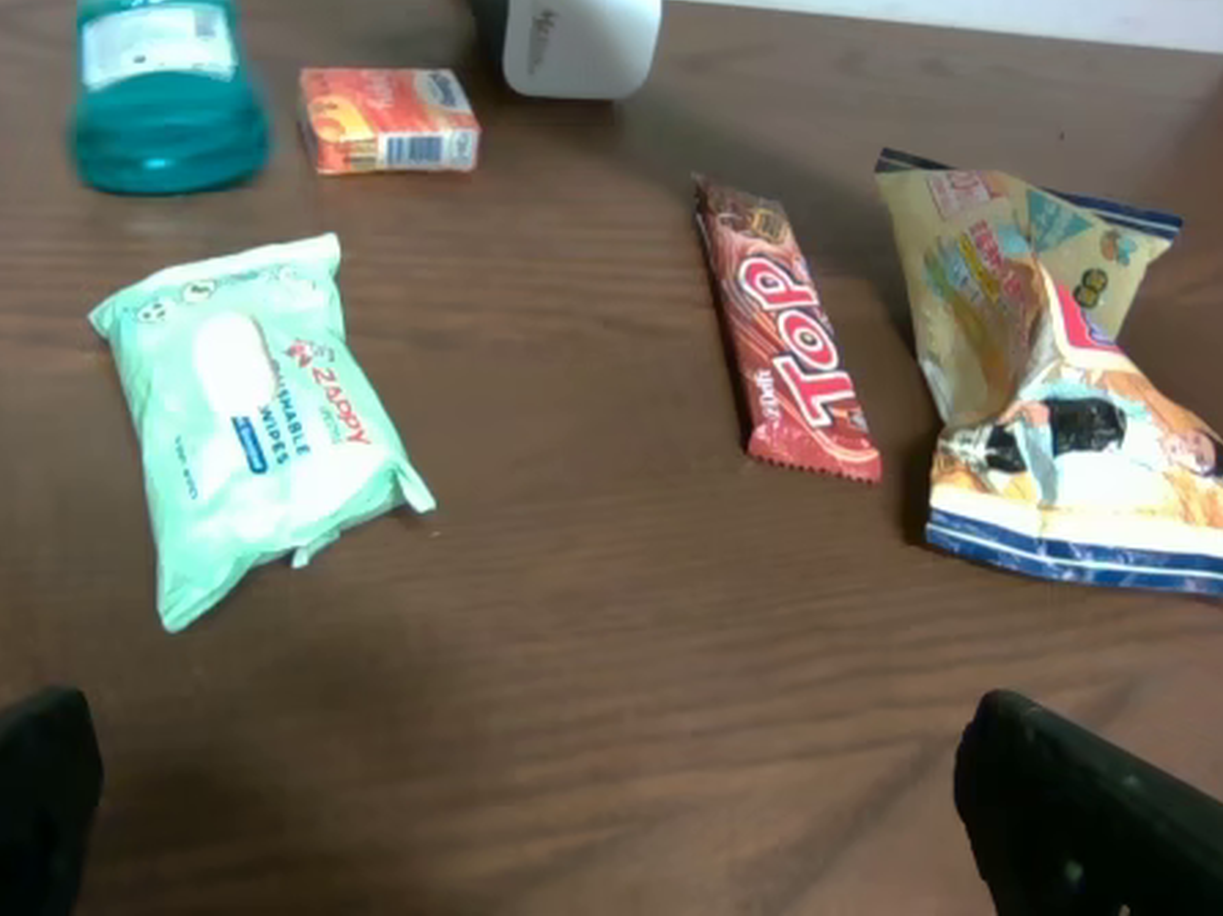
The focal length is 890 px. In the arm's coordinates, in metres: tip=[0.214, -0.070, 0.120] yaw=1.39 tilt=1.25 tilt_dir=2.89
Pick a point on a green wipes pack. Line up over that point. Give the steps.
Green wipes pack: pixel (275, 459)
Spot straight below the gripper: below the picture
Gap right in the picture ≈ -0.046 m
Gap up in the picture ≈ 0.122 m
Picture right, in the arm's axes = (cos(yaw), sin(yaw)) = (cos(1.39), sin(1.39)) = (0.180, 0.984)
Picture up, in the arm's axes = (-sin(yaw), cos(yaw)) = (-0.984, 0.180)
Move = gap right × picture right + gap up × picture up = -0.046 × (0.180, 0.984) + 0.122 × (-0.984, 0.180) = (-0.128, -0.023) m
Goal = tip + move = (0.214, -0.070) + (-0.128, -0.023) = (0.086, -0.093) m
Length of the move = √((-0.128)² + (-0.023)²) = 0.130 m
Lined up before the move (within 0.02 m)? 0.130 ≥ 0.02, so no
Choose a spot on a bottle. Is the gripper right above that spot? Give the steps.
Bottle: pixel (171, 133)
Spot straight below the gripper: below the picture
Gap right in the picture ≈ -0.118 m
Gap up in the picture ≈ 0.279 m
Picture right, in the arm's axes = (cos(yaw), sin(yaw)) = (cos(1.39), sin(1.39)) = (0.180, 0.984)
Picture up, in the arm's axes = (-sin(yaw), cos(yaw)) = (-0.984, 0.180)
Move = gap right × picture right + gap up × picture up = -0.118 × (0.180, 0.984) + 0.279 × (-0.984, 0.180) = (-0.296, -0.066) m
Goal = tip + move = (0.214, -0.070) + (-0.296, -0.066) = (-0.082, -0.136) m
Length of the move = √((-0.296)² + (-0.066)²) = 0.303 m
Lined up (within 0.02 m)? 0.303 ≥ 0.02, so no
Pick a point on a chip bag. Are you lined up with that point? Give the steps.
Chip bag: pixel (1092, 489)
Spot straight below the gripper: below the picture
Gap right in the picture ≈ 0.225 m
Gap up in the picture ≈ 0.159 m
Picture right, in the arm's axes = (cos(yaw), sin(yaw)) = (cos(1.39), sin(1.39)) = (0.180, 0.984)
Picture up, in the arm's axes = (-sin(yaw), cos(yaw)) = (-0.984, 0.180)
Move = gap right × picture right + gap up × picture up = 0.225 × (0.180, 0.984) + 0.159 × (-0.984, 0.180) = (-0.116, 0.250) m
Goal = tip + move = (0.214, -0.070) + (-0.116, 0.250) = (0.098, 0.180) m
Length of the move = √((-0.116)² + 0.250²) = 0.276 m
Lined up (within 0.02 m)? 0.276 ≥ 0.02, so no
